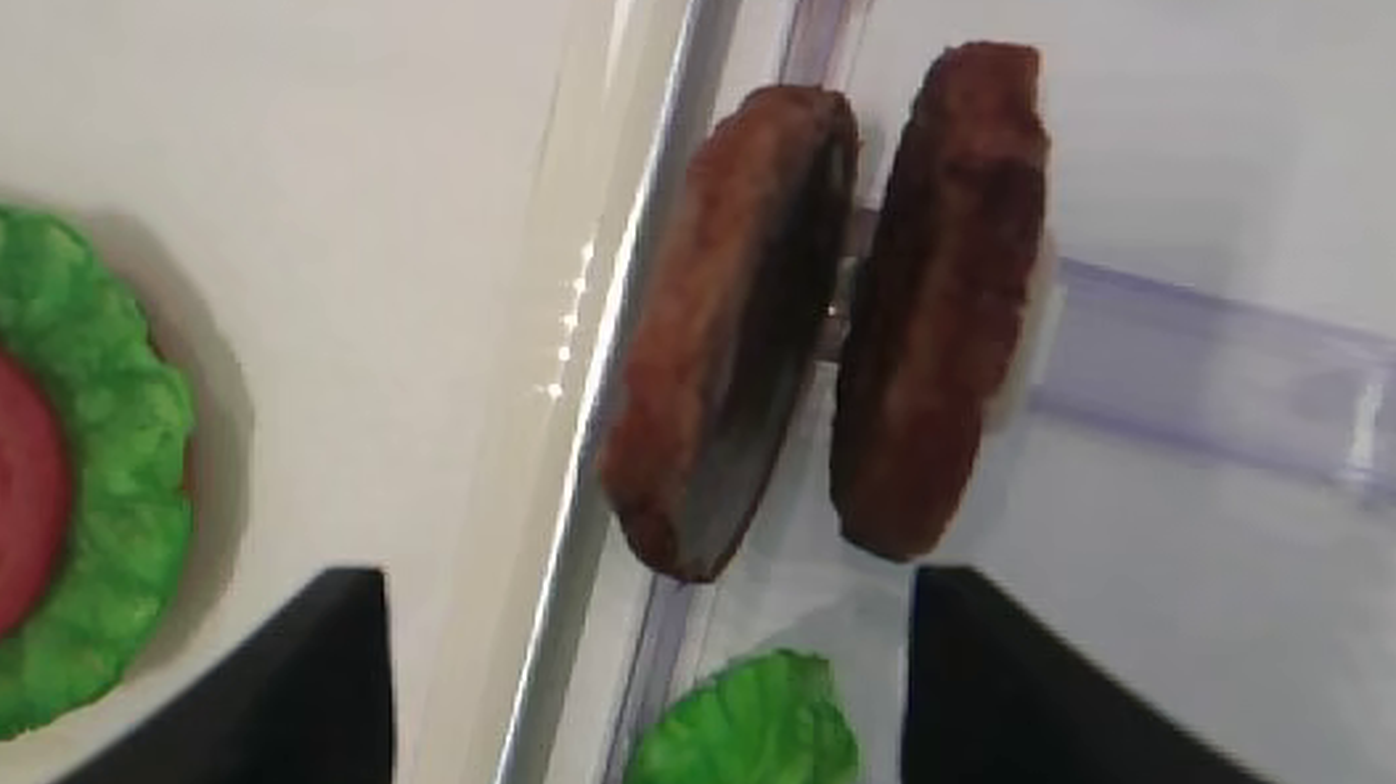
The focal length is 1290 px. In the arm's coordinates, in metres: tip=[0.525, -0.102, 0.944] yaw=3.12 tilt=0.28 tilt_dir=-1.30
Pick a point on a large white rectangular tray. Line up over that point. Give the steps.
Large white rectangular tray: pixel (239, 30)
Going straight down, the gripper lands at: (684, 499)
Error right in the image ≈ -0.102 m
Error up in the image ≈ 0.084 m
Image right, in the arm's axes = (cos(yaw), sin(yaw)) = (cos(3.12), sin(3.12)) = (-1.000, 0.022)
Image up, in the arm's axes = (-sin(yaw), cos(yaw)) = (-0.022, -1.000)
Move = error right · image right + error up · image up = -0.102 · (-1.000, 0.022) + 0.084 · (-0.022, -1.000) = (0.100, -0.086) m
Goal = tip + move = (0.525, -0.102) + (0.100, -0.086) = (0.625, -0.188) m
Length of the move = √(0.100² + (-0.086)²) = 0.132 m
Lined up to begin with (within 0.02 m)? 0.132 ≥ 0.02, so no
